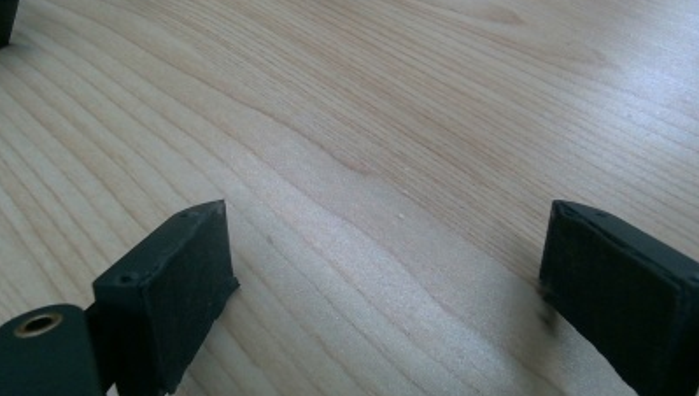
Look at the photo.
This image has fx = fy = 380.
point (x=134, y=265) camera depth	6 cm
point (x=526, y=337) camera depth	9 cm
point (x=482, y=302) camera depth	10 cm
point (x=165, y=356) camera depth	6 cm
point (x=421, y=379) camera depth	9 cm
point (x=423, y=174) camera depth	12 cm
